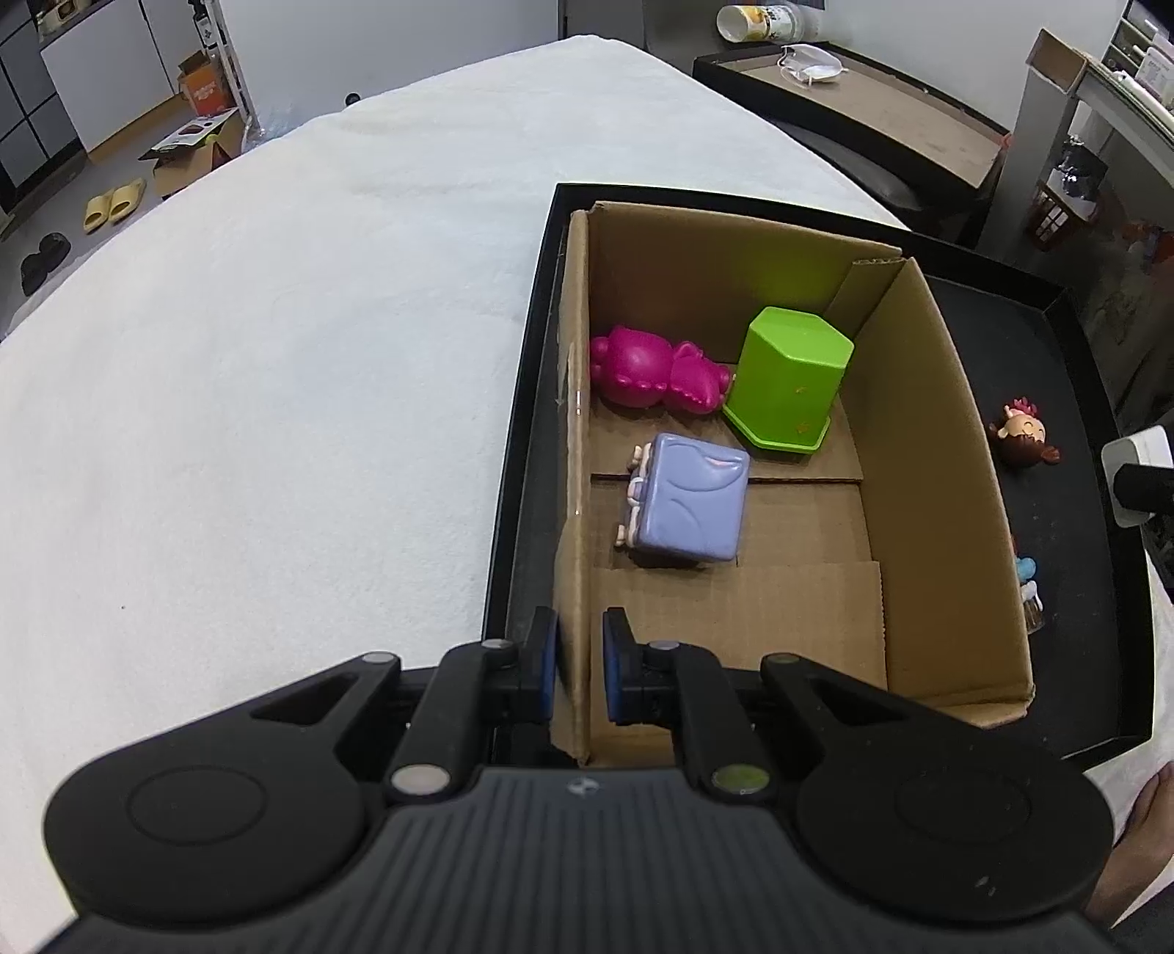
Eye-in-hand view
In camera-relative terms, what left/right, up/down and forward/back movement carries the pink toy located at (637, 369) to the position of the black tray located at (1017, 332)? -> Right: 31.3 cm, up: 6.9 cm, forward: 7.2 cm
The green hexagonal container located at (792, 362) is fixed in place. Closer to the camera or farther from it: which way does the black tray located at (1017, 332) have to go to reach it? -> Closer
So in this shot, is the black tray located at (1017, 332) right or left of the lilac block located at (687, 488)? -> Right
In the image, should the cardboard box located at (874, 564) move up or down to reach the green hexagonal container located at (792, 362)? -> Up
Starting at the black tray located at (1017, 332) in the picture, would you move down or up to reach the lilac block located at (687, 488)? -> Down
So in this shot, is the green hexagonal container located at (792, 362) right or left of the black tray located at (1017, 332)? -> Left
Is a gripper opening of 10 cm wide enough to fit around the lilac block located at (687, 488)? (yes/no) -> Yes
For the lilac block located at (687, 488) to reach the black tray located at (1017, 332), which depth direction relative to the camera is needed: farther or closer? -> Farther
